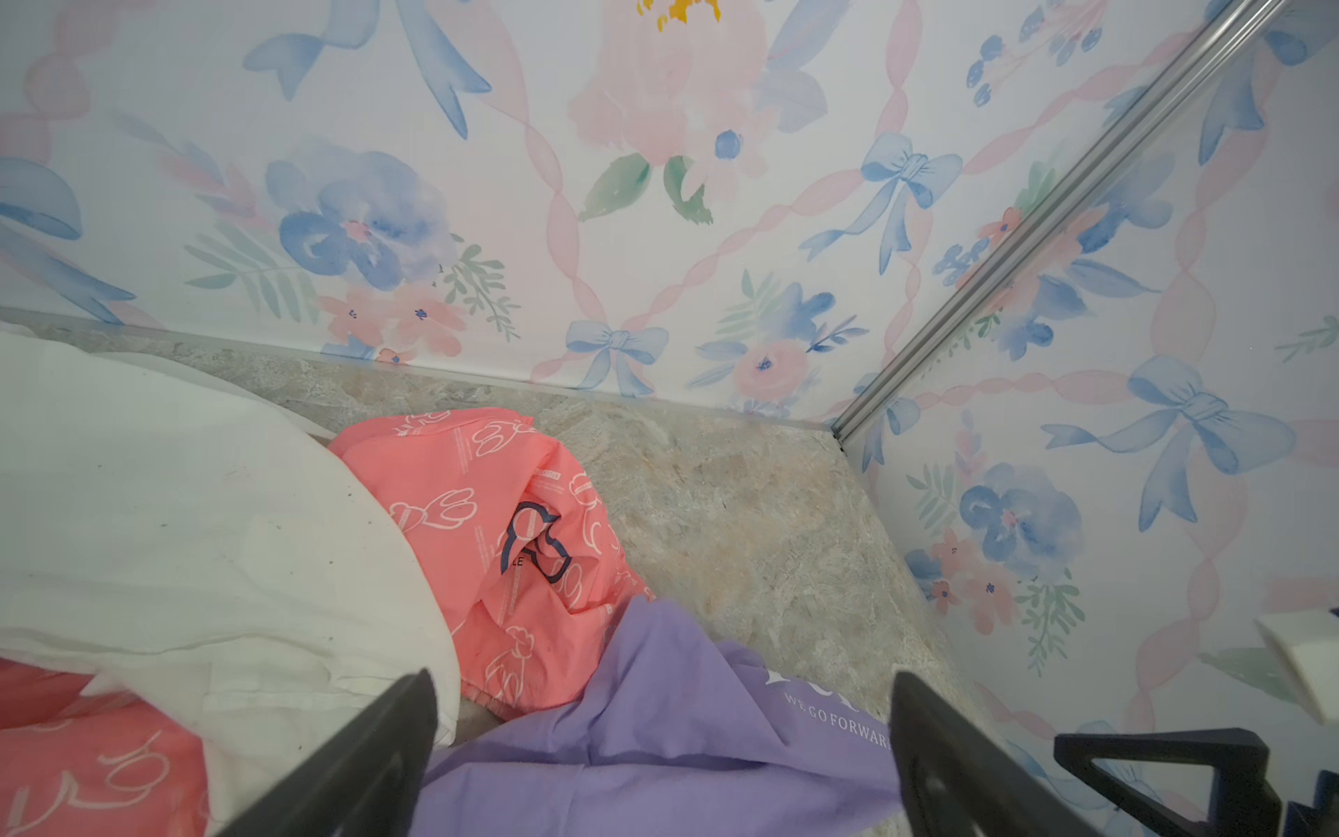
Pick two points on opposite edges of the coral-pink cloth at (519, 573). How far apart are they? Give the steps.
Actual span ~ 25.4 cm
Edges: (432, 413), (582, 689)
Span in pixels = sqrt((582 - 432)**2 + (689 - 413)**2) = 314 px
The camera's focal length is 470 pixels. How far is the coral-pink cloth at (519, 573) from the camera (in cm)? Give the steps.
Distance from the camera = focal length * actual span / span in pixels = 470 * 25.4 / 314 = 38.0 cm
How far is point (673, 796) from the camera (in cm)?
33.5
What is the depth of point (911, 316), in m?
0.756
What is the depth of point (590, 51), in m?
0.403
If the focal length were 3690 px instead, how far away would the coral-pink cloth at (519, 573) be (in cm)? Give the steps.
Distance from the camera = focal length * actual span / span in pixels = 3690 * 25.4 / 314 = 298.5 cm
